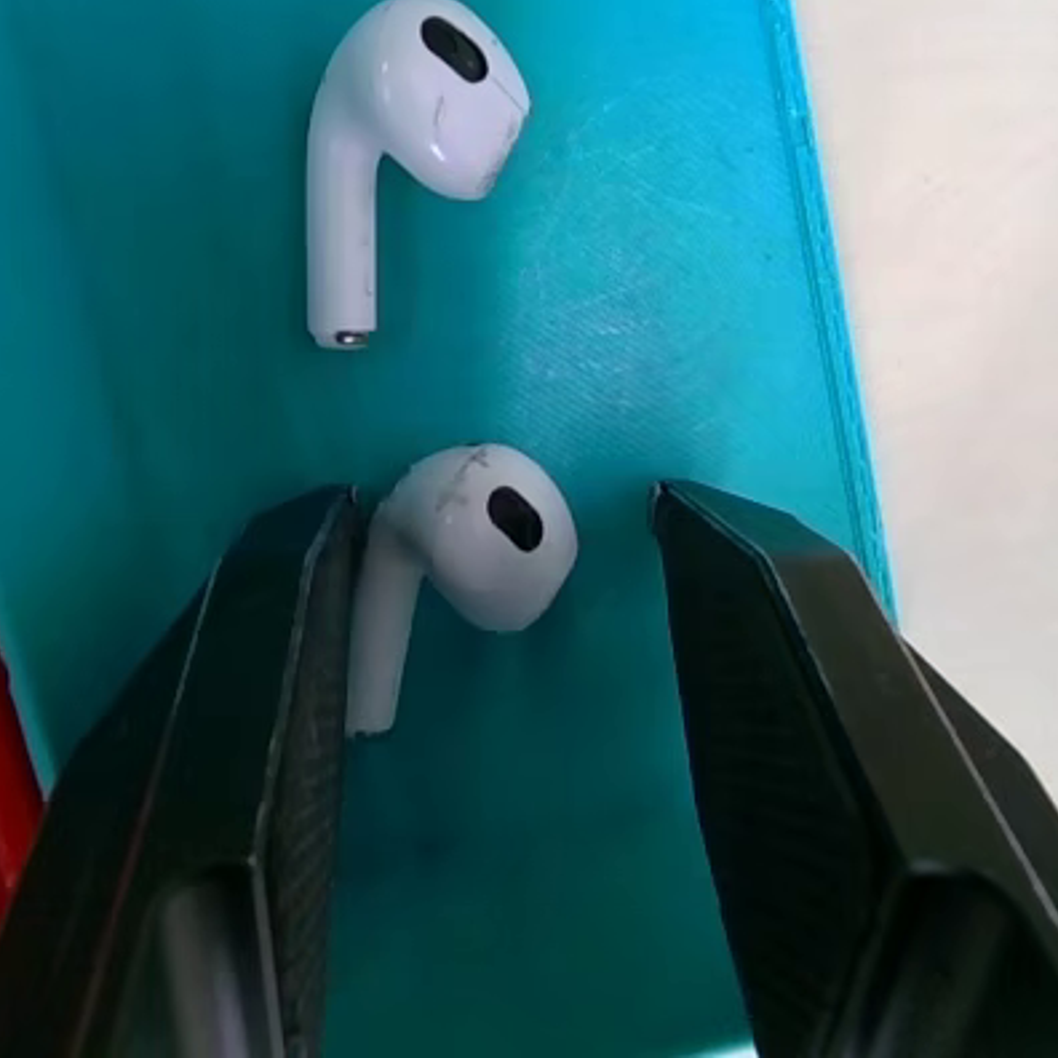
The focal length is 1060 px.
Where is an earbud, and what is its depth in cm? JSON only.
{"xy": [420, 89], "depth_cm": 8.3}
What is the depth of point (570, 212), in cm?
9.4
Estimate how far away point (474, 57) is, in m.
0.085
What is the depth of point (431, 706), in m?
0.097
